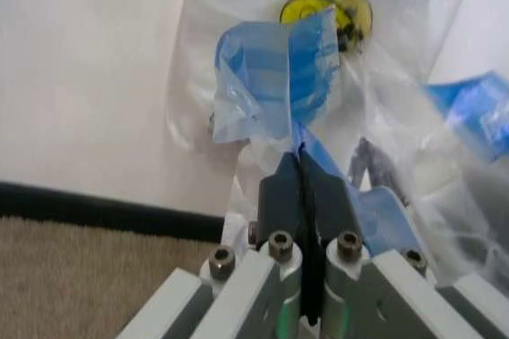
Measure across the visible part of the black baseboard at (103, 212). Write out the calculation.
Real span ≈ 4.2 cm
Endpoints: (102, 226), (105, 199)
Span in pixels = √((105 - 102)² + (226 - 199)²) = 27 px
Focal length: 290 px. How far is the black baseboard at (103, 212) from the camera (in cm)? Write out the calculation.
Distance = focal length × real span / span in pixels = 290 × 4.2 / 27 = 45.1 cm
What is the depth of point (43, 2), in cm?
31.1
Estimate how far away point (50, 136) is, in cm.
38.7
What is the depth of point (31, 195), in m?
0.423
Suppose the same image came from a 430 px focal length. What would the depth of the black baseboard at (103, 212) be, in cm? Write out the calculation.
Distance = focal length × real span / span in pixels = 430 × 4.2 / 27 = 66.9 cm
